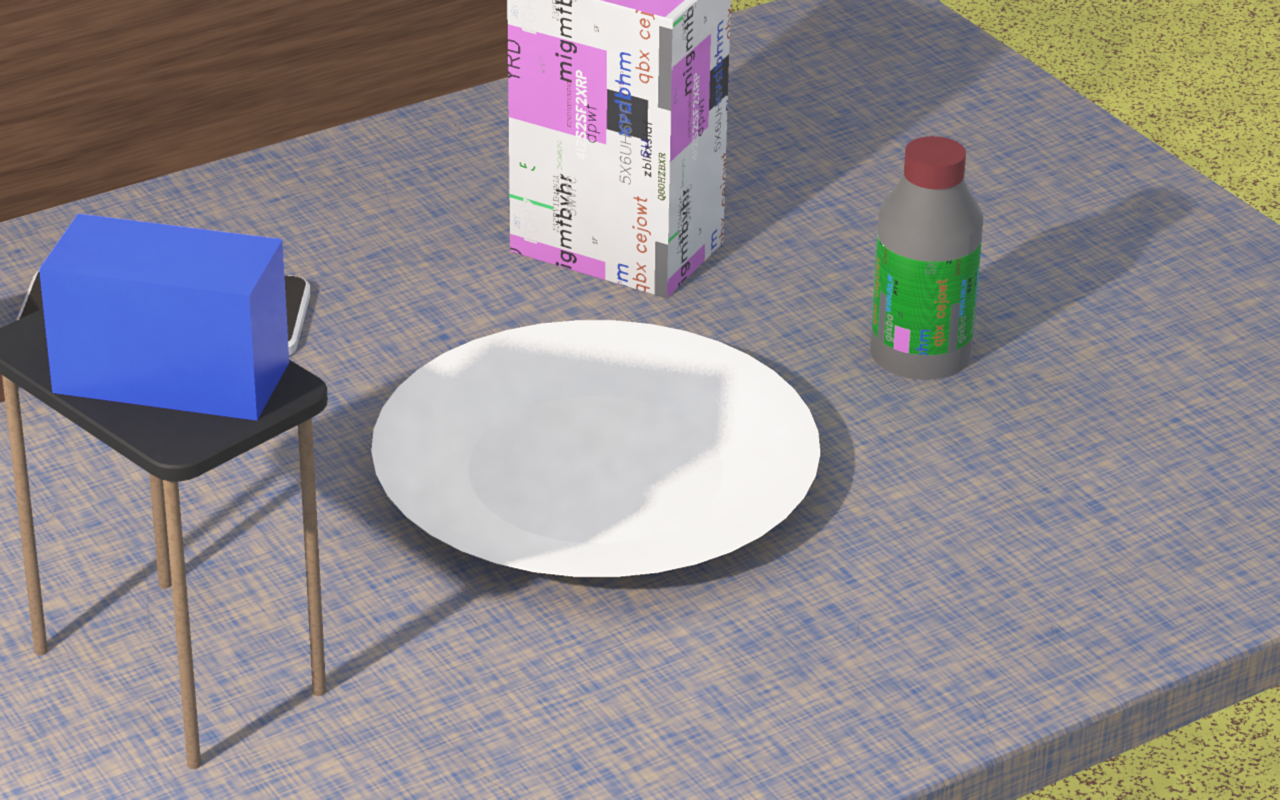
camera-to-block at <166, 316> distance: 1.31 m
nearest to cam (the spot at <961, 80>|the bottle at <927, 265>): The bottle at <927, 265>
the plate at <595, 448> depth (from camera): 1.59 m
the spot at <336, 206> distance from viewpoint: 1.79 m
